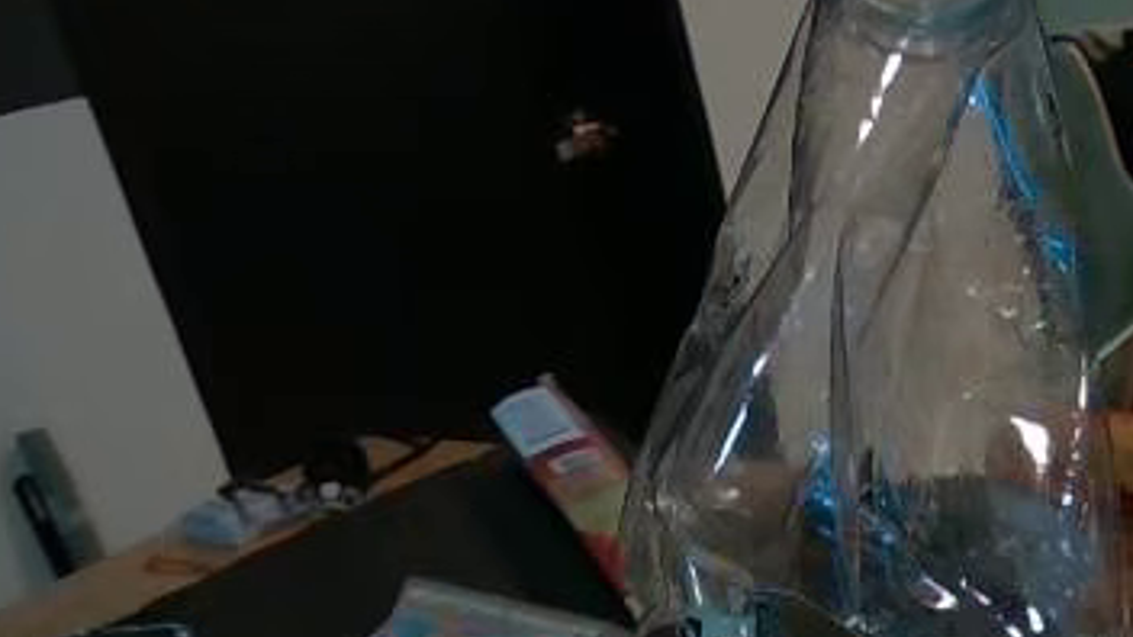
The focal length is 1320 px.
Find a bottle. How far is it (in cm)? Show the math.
Position in the image: (870, 445)
Opposite edges: (637, 590), (1113, 528)
Size in pixels = √((1113 − 637)² + (590 − 528)²) = 480 px
Real size ≈ 4.9 cm
Distance from the camera = focal length × real size ÷ size in pixels = 1320 × 4.9 ÷ 480 = 13.5 cm
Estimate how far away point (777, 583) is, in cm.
12.3
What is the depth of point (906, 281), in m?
0.133
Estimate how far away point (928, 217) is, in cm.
13.4
